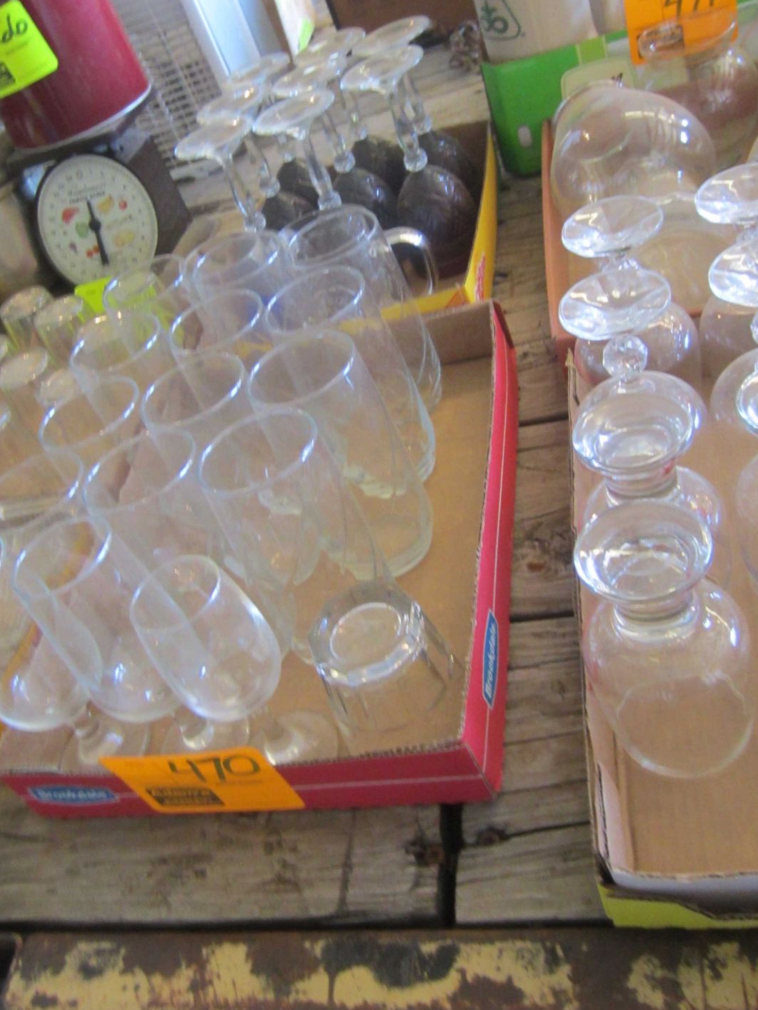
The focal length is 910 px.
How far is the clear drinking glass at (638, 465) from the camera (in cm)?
58.3
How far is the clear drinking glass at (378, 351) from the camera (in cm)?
81.8
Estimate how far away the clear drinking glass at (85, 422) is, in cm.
83.9
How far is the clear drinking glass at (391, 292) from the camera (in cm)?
87.9
